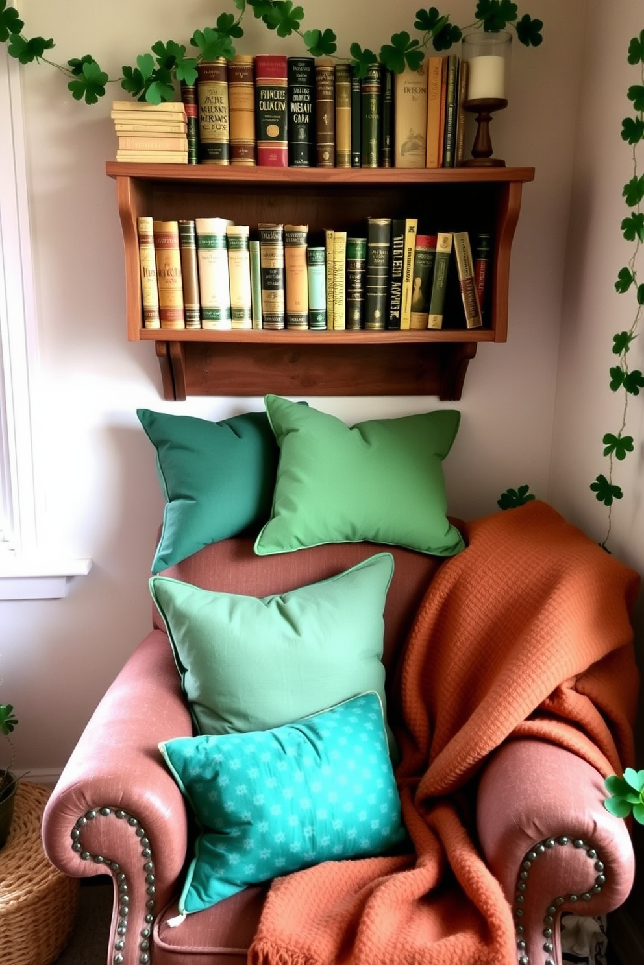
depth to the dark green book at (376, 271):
8.1 feet
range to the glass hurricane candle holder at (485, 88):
7.8 feet
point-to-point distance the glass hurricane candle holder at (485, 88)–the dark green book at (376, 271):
1.3 feet
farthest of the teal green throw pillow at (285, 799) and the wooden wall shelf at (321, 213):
the wooden wall shelf
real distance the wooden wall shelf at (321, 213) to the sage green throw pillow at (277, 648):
3.1 feet
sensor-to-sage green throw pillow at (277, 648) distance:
7.3 feet
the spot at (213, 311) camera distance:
8.1 feet
